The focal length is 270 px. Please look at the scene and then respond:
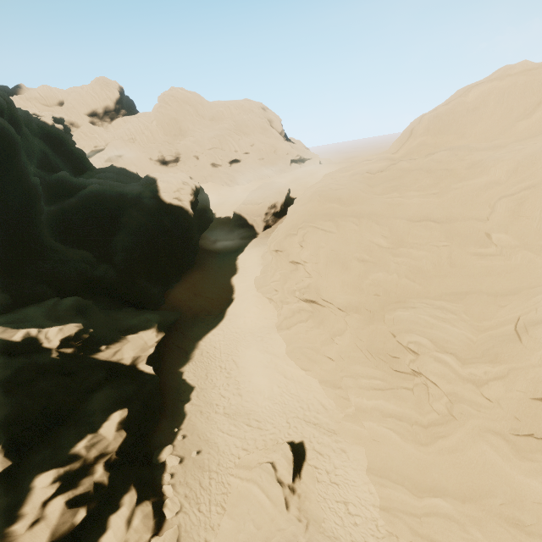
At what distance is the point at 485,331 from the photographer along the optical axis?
11.2 m

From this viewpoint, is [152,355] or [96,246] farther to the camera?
[96,246]

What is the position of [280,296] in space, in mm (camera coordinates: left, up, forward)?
(-791, -2097, 22000)

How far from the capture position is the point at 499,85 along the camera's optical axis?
1486cm

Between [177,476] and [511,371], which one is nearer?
[511,371]

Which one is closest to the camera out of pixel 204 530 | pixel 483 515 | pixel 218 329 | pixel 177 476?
pixel 483 515

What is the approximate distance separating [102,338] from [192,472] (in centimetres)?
1040

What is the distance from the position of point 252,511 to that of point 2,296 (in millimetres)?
22153

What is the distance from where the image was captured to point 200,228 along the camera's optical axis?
3659 centimetres

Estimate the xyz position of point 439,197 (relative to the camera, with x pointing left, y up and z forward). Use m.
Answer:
(-9.13, 3.96, 14.65)

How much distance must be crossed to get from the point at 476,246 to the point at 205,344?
20412 millimetres

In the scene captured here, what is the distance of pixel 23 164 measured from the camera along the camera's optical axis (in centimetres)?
2291

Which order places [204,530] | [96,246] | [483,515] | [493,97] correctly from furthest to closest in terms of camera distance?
[96,246] > [493,97] > [204,530] > [483,515]

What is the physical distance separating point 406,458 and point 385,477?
1229 millimetres

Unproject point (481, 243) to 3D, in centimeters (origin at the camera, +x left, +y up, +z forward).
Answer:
(-1007, 132, 1297)

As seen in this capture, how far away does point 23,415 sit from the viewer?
39.1 ft

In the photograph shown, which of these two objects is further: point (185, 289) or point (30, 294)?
point (185, 289)

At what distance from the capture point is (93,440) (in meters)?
12.8

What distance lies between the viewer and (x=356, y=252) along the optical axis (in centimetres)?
1558

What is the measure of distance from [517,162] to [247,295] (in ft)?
70.7

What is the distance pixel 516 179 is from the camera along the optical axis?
12.4m

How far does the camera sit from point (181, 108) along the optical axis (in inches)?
2810

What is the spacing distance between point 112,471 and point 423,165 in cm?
2274
